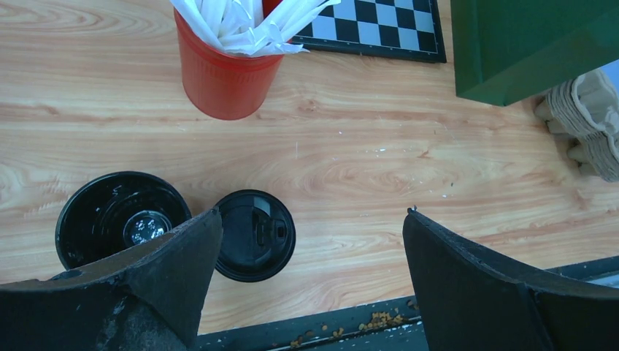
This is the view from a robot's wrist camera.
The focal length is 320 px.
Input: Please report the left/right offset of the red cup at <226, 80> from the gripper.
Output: 8.2 cm to the left
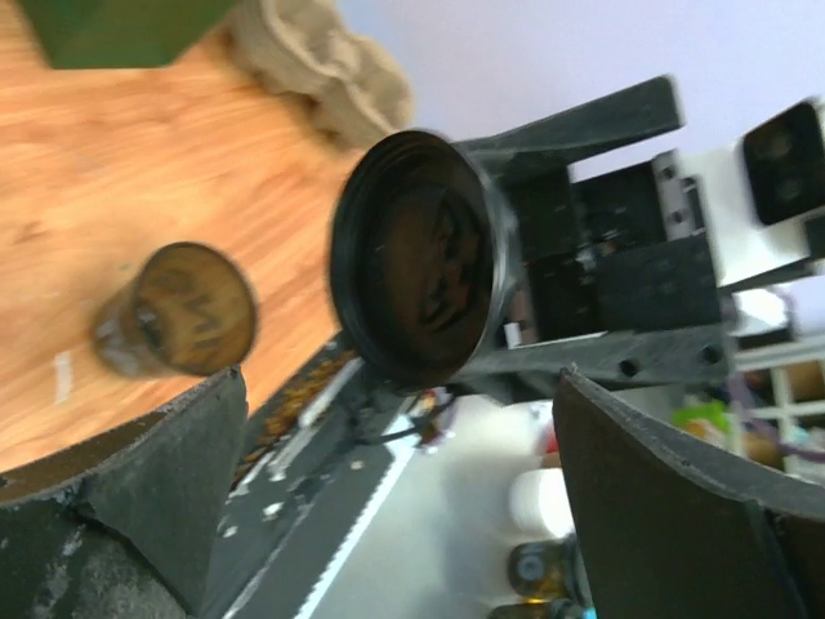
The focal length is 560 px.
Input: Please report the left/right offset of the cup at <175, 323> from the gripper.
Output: 17.1 cm to the left
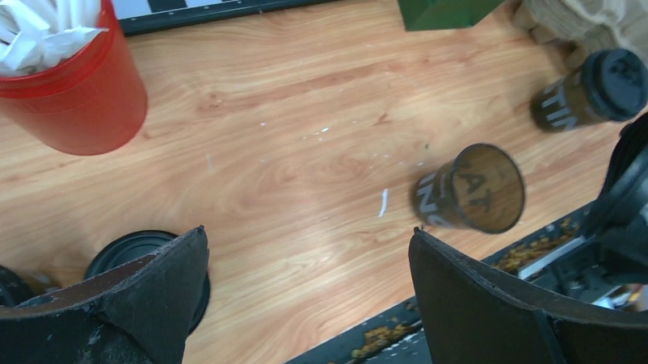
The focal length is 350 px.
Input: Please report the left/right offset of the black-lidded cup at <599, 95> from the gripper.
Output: 33.0 cm to the right
